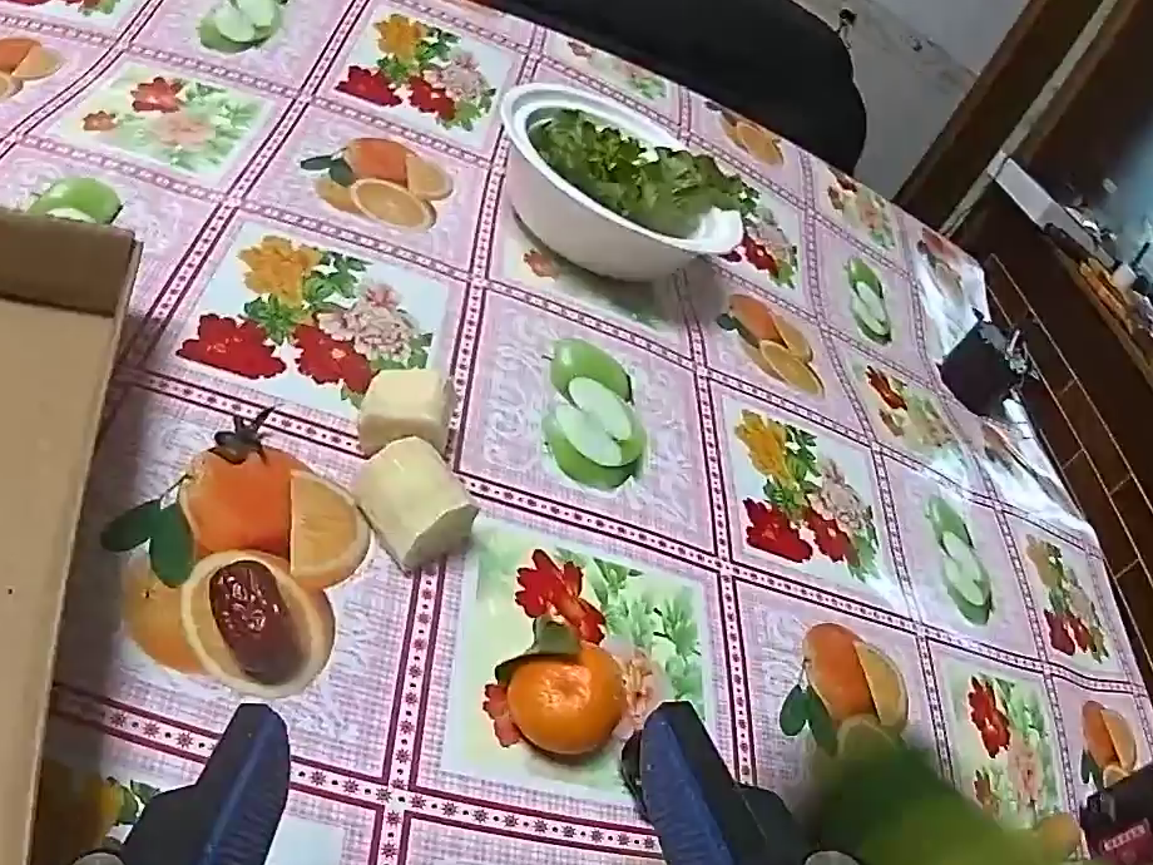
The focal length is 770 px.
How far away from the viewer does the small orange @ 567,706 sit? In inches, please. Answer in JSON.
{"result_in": 8.4}
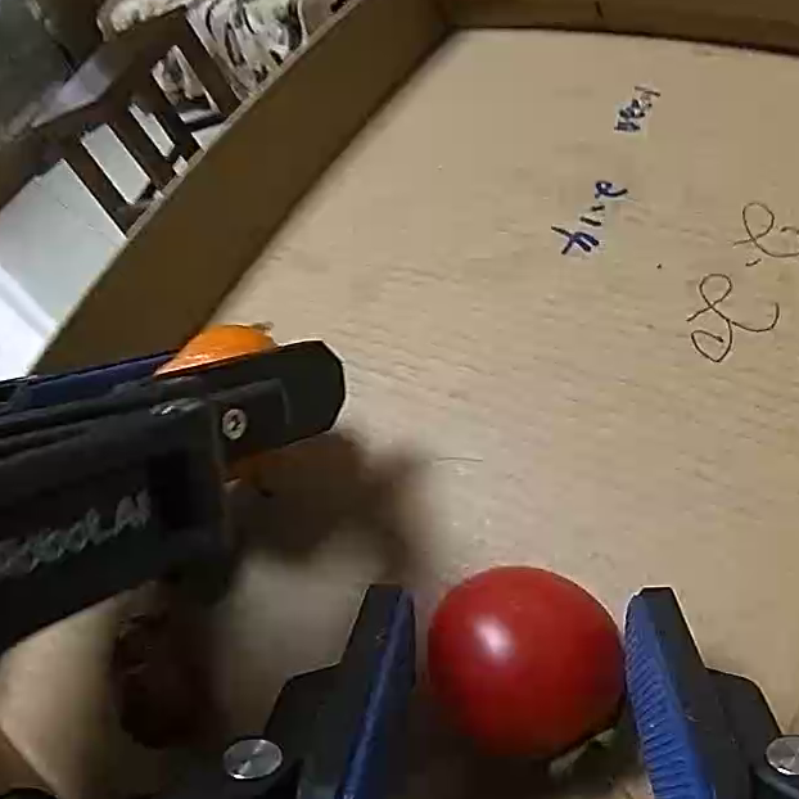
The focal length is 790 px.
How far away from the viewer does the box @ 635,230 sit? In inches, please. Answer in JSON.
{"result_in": 7.8}
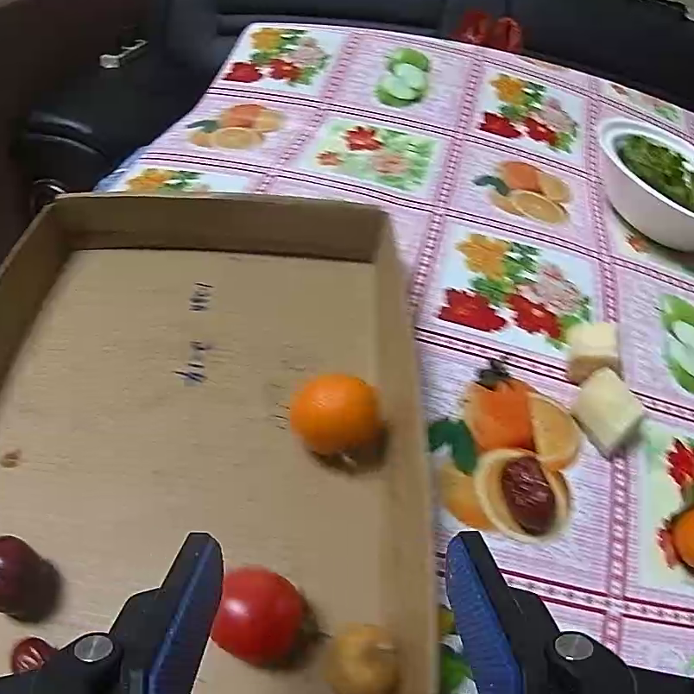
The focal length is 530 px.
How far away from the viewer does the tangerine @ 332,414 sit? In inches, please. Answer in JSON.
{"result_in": 8.2}
